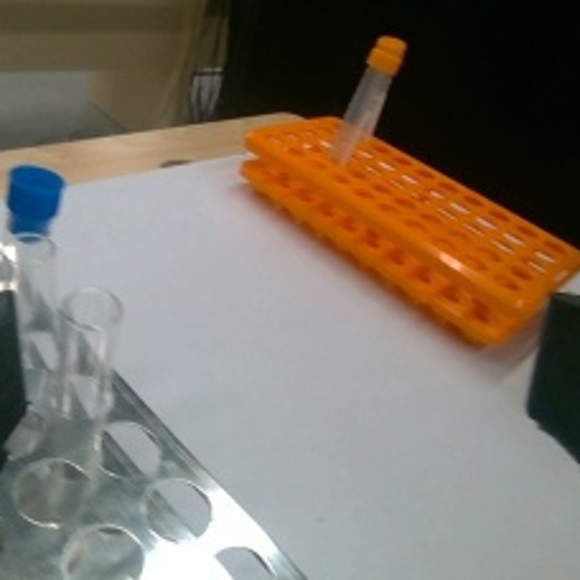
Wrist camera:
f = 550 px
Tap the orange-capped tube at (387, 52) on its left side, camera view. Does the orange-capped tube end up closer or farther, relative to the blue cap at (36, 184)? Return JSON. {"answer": "farther"}
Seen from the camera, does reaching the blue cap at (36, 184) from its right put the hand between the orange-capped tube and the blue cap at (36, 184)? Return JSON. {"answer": "yes"}
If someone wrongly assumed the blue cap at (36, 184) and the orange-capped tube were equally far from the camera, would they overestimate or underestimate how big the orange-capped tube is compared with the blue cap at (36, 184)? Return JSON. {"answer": "underestimate"}
